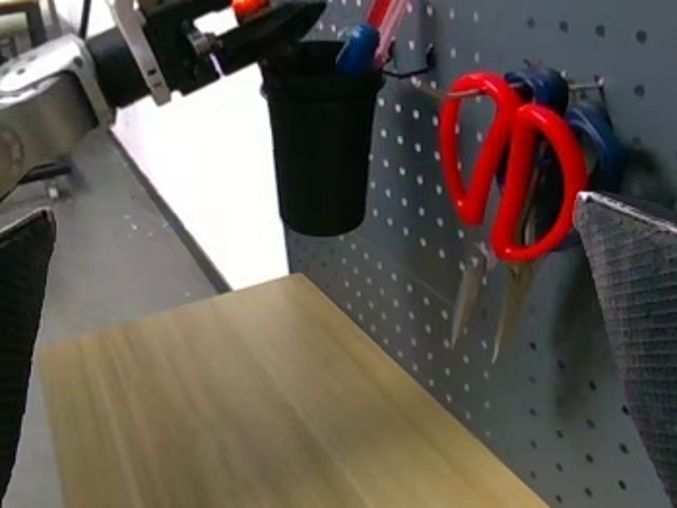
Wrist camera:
far object the spot at (x=342, y=161) vs the spot at (x=656, y=326) ... The spot at (x=342, y=161).
the spot at (x=322, y=218) camera depth ... 52.9 centimeters.
nearer item, the spot at (x=169, y=396) vs the spot at (x=369, y=94) ... The spot at (x=369, y=94).
the spot at (x=16, y=268) distance from viewpoint ... 8.4 centimeters.
